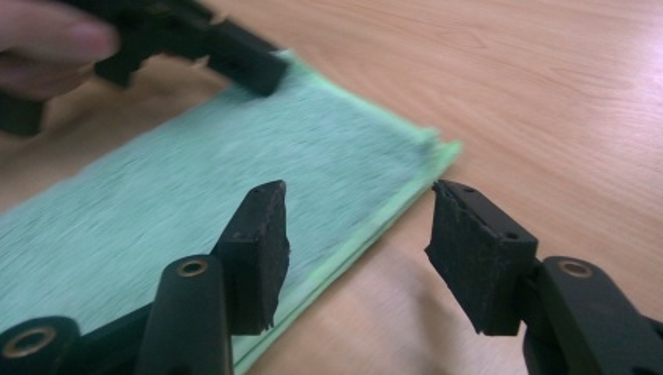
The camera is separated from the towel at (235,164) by 17 cm.
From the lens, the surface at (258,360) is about 12 cm away.
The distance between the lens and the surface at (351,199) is 15 cm.
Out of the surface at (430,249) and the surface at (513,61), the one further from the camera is the surface at (513,61).
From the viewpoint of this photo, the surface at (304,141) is 17 cm away.
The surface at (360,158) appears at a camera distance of 16 cm.
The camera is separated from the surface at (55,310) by 12 cm.
